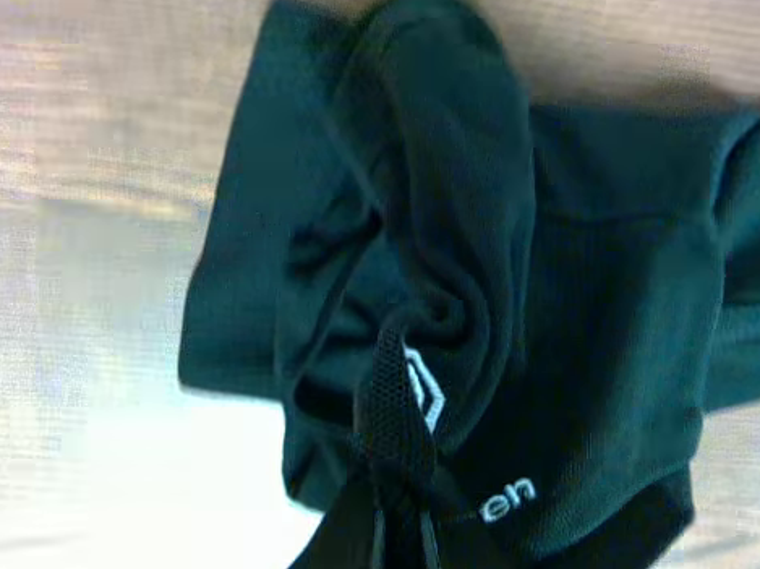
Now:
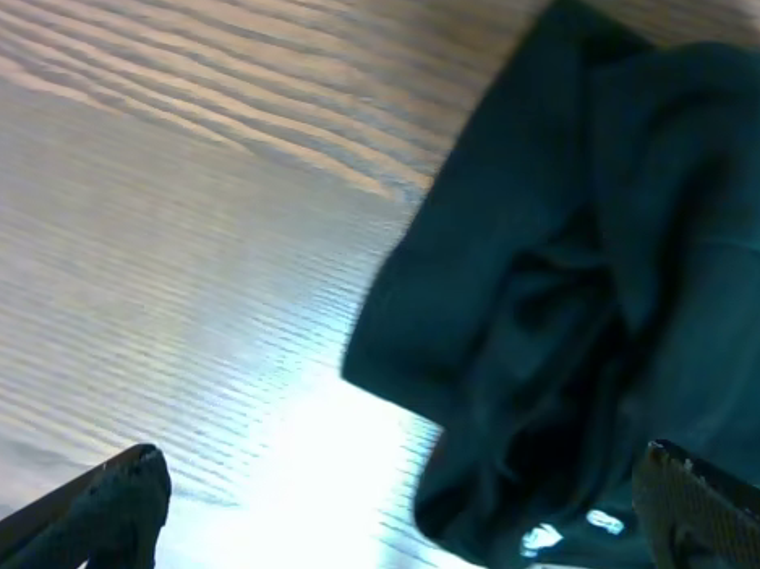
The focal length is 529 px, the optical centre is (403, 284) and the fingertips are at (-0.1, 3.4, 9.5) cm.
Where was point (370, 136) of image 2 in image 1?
[151, 162]
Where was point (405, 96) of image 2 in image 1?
[172, 117]
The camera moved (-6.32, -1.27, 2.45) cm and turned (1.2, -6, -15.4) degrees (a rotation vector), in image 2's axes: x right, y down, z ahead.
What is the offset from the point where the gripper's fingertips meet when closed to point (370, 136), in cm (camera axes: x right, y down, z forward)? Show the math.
In image 1: (151, 162)
Lens distortion: small
With the camera's turn undone = (151, 162) rotated by (-1.2, 6, 15.4) degrees = (254, 126)
Disparity in x = 254 - 370 = -116 px
Pixels from centre = 254 - 403 = -149 px
Depth = (focal length × move right - pixels from centre × move ahead) / disparity = (529 × (-6.32) - (-149) × 2.45) / (-116) = (-3343.28 - (-365.05)) / (-116) = -2978.23 / (-116) = 25.7 cm
Right of the camera = (x - centre x) × depth / focal length = (370 - 403) × 25.7 / 529 = -1.6 cm
Down from the camera = (y - centre y) × depth / focal length = (136 - 284) × 25.7 / 529 = -7.2 cm
From the fingertips = (right, down, depth) - fingertips = (-1.6, -7.2, 25.7) - (-0.1, 3.4, 9.5) = (-1.5, -10.6, 16.2) cm
Between the fingers? no
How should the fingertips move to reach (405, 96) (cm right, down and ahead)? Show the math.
In image 1: (172, 117)
Lens distortion: small
With the camera's turn undone = (172, 117) rotated by (-1.2, 6, 15.4) degrees = (284, 89)
Disparity in x = 284 - 405 = -121 px
Pixels from centre = 284 - 403 = -119 px
Depth = (focal length × move right - pixels from centre × move ahead) / disparity = (529 × (-6.32) - (-119) × 2.45) / (-121) = (-3343.28 - (-291.55)) / (-121) = -3051.73 / (-121) = 25.2 cm
Right of the camera = (x - centre x) × depth / focal length = (405 - 403) × 25.2 / 529 = 0.1 cm
Down from the camera = (y - centre y) × depth / focal length = (96 - 284) × 25.2 / 529 = -9.0 cm
From the fingertips = (right, down, depth) - fingertips = (0.1, -9.0, 25.2) - (-0.1, 3.4, 9.5) = (0.2, -12.4, 15.7) cm
Between the fingers? no
